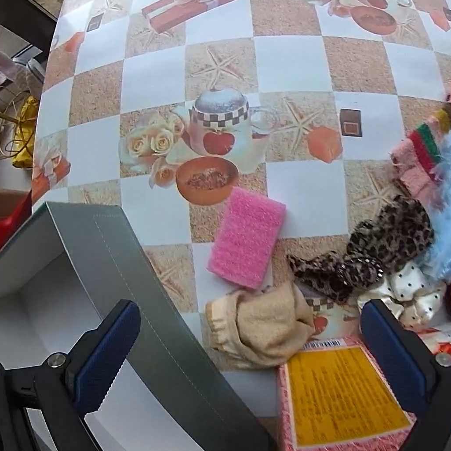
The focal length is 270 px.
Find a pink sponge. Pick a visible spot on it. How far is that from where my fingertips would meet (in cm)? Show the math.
Where the fingertips would meet: at (248, 296), depth ≈ 13.1 cm
Pink sponge: at (250, 226), depth ≈ 20.1 cm
Forward = object depth - fingertip depth = 20.1 - 13.1 = 7.0 cm
Right of the fingertips ≈ 0.1 cm
Down from the fingertips ≈ -3.5 cm
Distance = √(forward² + right² + down²) = √(7.0² + 0.1² + (-3.5)²) = 7.8 cm
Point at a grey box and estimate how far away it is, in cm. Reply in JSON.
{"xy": [169, 411], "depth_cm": 13.1}
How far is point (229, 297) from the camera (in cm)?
20.5
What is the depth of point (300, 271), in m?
0.20
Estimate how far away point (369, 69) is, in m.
0.20
